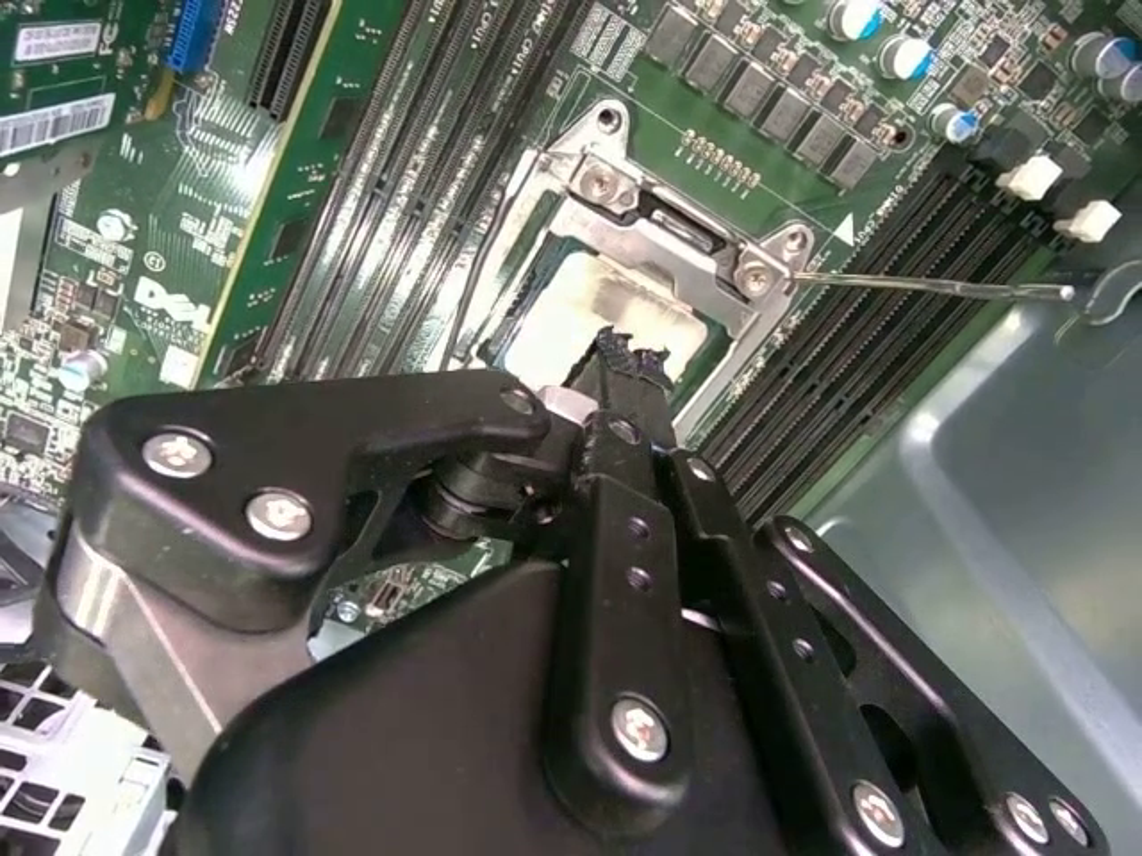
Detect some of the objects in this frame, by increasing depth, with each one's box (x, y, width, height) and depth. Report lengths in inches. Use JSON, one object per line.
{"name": "green circuit board", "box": [0, 0, 175, 168], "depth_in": 4.6}
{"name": "black memory slot", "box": [248, 0, 82, 121], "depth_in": 5.7}
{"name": "silver capacitor", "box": [878, 34, 57, 46], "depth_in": 5.9}
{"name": "silver capacitor", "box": [1071, 32, 66, 48], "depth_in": 5.9}
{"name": "white plastic connector", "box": [996, 155, 66, 47], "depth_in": 6.0}
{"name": "silver capacitor", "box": [930, 103, 50, 41], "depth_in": 6.2}
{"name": "white plastic connector", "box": [1055, 200, 67, 43], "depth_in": 6.2}
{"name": "green motherboard", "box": [0, 0, 400, 499], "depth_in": 6.8}
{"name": "green circuit board", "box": [0, 0, 1138, 498], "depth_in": 7.0}
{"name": "silver capacitor", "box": [55, 350, 54, 44], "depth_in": 7.4}
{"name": "black memory slot", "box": [701, 152, 352, 374], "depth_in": 7.8}
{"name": "green circuit board", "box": [327, 539, 183, 92], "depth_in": 9.2}

